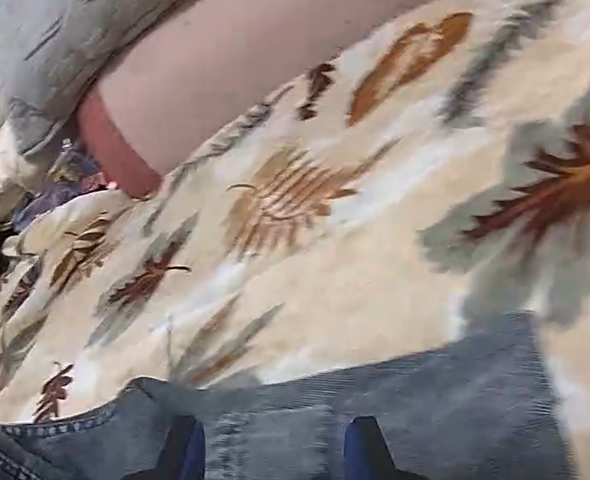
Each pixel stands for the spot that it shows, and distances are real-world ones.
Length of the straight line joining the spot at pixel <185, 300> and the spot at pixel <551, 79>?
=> 334 mm.
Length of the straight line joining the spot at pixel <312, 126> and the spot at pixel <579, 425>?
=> 392 mm.
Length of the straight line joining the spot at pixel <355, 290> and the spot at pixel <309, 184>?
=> 143 mm.
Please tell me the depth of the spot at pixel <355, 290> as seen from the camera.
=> 309 mm.
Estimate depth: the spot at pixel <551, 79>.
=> 319 mm.
